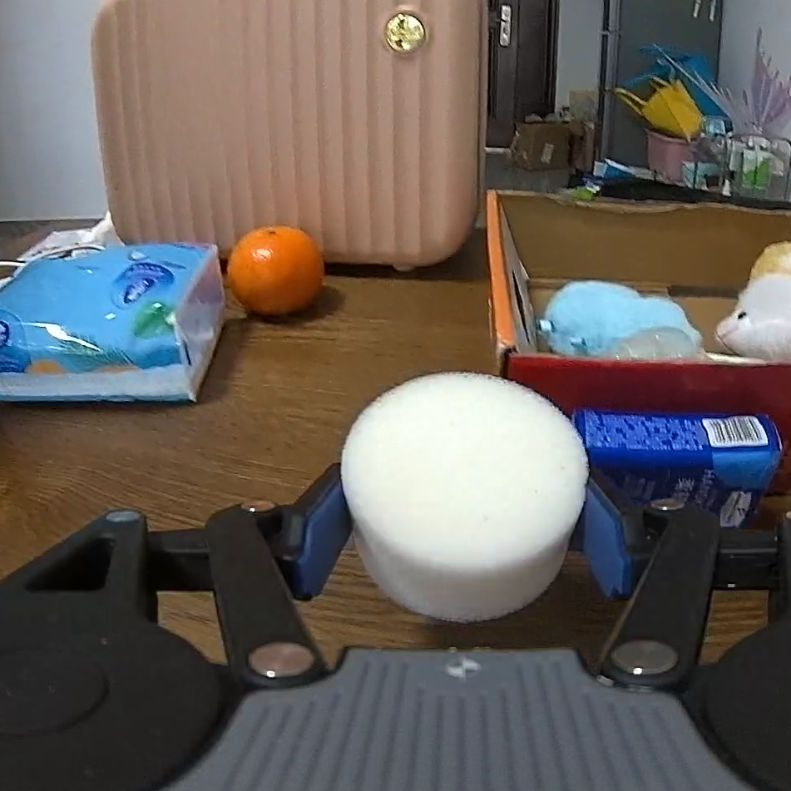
[request] Looking through the camera, how would the light blue fluffy toy at (591, 315) have to move, left/right, up/down and forward/back, to end up at the round white foam sponge at (462, 473)? Measure in millimeters. Positive means right and down and forward. Format: JSON
[reply] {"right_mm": -67, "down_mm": 36, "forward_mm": -200}
[request] From this view, does the round white foam sponge at (462, 473) appear wider than 27 millimetres? Format: JSON
[reply] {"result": true}
